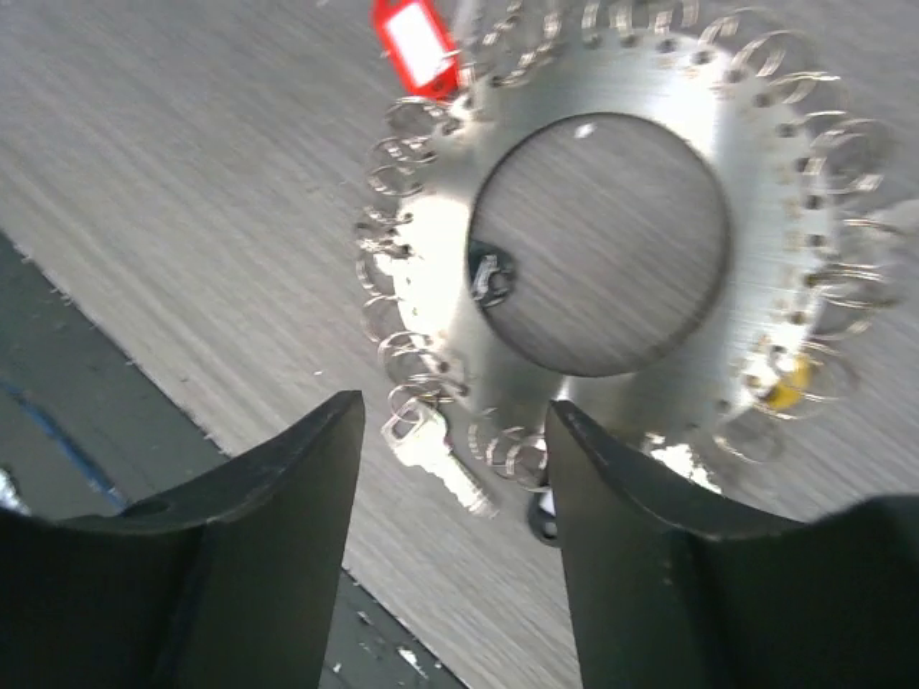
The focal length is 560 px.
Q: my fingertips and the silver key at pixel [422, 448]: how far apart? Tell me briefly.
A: The fingertips are 6.8 centimeters from the silver key at pixel [422, 448].
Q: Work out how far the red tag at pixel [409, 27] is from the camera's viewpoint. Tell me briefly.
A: It's 19.9 centimeters away.
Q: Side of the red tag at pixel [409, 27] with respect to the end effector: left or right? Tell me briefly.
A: Left.
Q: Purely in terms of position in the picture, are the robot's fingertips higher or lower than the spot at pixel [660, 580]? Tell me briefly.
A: The robot's fingertips are higher in the picture.
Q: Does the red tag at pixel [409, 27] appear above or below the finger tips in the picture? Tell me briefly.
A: In the picture, the red tag at pixel [409, 27] is above the finger tips.
